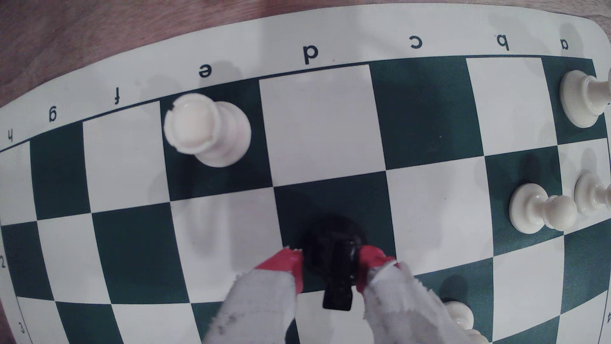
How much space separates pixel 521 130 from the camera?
0.426 feet

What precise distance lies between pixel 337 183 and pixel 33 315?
0.163 metres

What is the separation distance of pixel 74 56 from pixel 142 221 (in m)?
0.079

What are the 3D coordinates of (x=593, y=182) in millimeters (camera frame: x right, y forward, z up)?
(112, 123, -1)

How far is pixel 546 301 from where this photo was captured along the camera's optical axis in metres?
0.132

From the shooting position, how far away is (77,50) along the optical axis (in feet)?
0.417

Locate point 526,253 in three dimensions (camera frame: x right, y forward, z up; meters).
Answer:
(0.080, 0.131, -0.029)

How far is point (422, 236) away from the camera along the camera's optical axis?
0.130m

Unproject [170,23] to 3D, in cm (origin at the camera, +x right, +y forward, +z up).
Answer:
(-5.7, 12.8, 5.9)

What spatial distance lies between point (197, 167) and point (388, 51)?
77 millimetres

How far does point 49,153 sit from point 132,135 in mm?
47

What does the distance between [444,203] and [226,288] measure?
0.265 ft

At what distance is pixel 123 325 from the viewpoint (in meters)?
0.129

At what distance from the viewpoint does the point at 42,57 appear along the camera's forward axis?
0.127m

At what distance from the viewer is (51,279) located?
0.128m

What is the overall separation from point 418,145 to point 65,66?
0.149 metres

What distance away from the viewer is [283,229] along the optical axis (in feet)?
0.424

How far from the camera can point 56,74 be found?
127 millimetres
